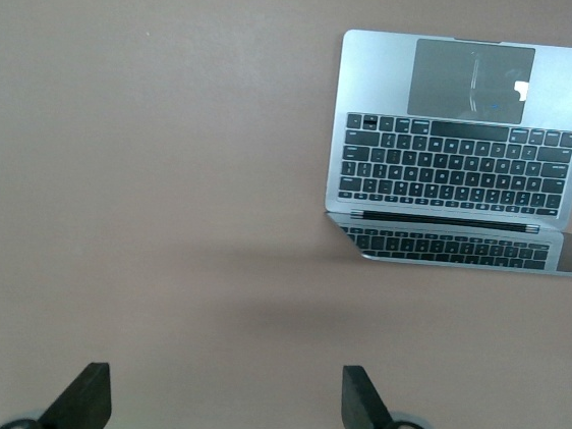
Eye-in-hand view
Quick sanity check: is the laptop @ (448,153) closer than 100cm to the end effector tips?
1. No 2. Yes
2. Yes
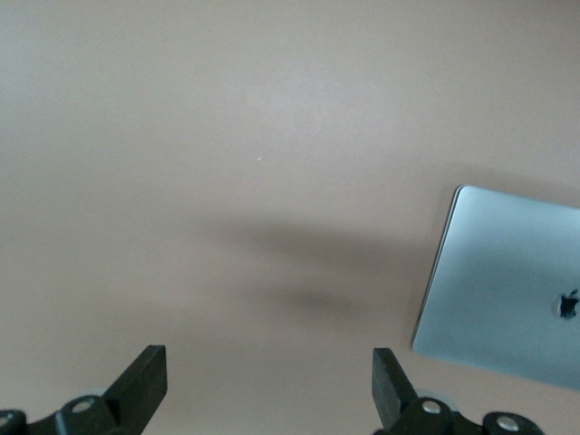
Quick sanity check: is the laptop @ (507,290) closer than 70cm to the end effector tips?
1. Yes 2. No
1. Yes
